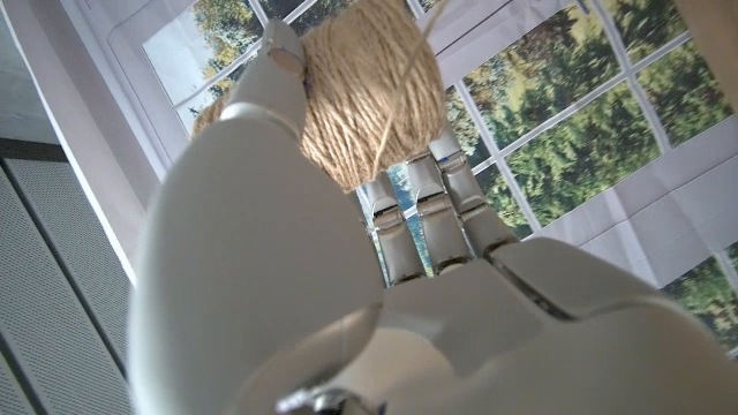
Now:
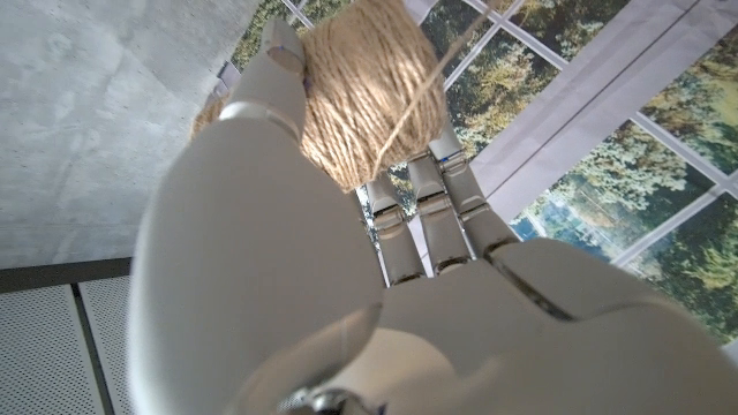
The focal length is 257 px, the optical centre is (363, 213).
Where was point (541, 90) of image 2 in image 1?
hidden
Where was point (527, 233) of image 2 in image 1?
hidden
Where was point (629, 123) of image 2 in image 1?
[452, 89]
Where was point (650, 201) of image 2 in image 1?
hidden
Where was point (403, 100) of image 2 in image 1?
moved
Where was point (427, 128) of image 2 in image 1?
moved
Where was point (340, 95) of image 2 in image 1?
moved
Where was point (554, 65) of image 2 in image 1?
[412, 11]
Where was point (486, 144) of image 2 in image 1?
hidden
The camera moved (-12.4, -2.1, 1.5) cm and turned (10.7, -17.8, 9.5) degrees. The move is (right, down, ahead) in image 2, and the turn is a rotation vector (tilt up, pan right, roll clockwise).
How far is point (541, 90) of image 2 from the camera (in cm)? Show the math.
Same point in image 1: hidden, so can't triangulate
Estimated depth ≈ 37.4 cm
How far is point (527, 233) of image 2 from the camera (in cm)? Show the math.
Same point in image 1: hidden, so can't triangulate
Estimated depth ≈ 37.2 cm
